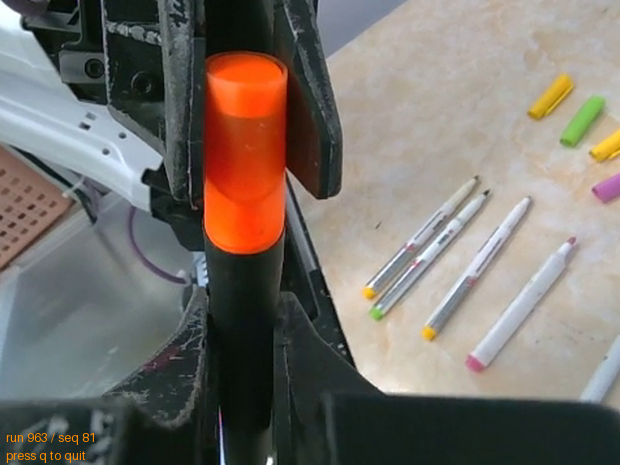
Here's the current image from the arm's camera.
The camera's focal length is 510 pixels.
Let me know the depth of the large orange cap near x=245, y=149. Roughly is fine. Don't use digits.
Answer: Nine centimetres
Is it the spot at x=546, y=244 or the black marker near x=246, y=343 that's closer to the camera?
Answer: The black marker near x=246, y=343
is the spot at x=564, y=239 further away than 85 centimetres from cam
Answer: No
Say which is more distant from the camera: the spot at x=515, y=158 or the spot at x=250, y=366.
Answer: The spot at x=515, y=158
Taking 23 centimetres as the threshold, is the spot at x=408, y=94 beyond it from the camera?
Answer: Yes
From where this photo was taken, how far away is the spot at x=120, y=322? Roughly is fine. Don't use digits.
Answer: Fifty-seven centimetres
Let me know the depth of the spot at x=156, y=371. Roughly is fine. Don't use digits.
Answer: Eight centimetres
